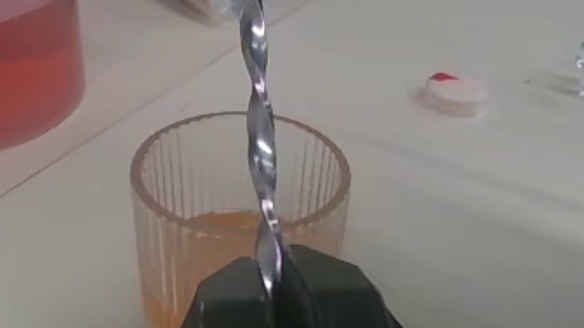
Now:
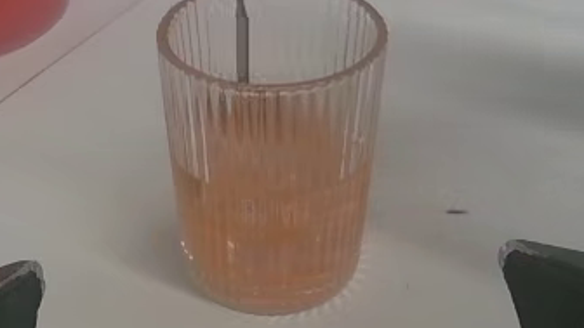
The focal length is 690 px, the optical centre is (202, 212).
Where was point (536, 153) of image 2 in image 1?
[525, 305]
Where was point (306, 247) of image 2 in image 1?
out of view
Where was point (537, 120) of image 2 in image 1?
[531, 268]
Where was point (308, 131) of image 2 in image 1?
hidden
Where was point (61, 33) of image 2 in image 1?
[71, 128]
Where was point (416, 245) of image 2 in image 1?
out of view
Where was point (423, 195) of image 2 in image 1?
out of view
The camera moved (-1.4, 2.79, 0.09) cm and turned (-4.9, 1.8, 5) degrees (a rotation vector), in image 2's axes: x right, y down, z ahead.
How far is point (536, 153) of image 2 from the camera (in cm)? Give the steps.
Match in image 1: (525, 305)
Lens distortion: small
With the camera's turn undone = (525, 305) rotated by (4.9, -1.8, -5) degrees = (501, 218)
Disparity in y = 218 − 153 = 65 px
Pixels from centre = 218 − 212 = 6 px
Depth = (focal length × move down − pixels from centre × move ahead) ÷ disparity = (690 × 2.79 − 6 × 0.09) ÷ 65 = (1925.1 − 0.54) ÷ 65 = 1924.56 ÷ 65 = 29.6 cm
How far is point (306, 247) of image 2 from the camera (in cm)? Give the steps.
Match in image 1: out of view, so can't triangulate
Depth by eye ≈ 23.2 cm
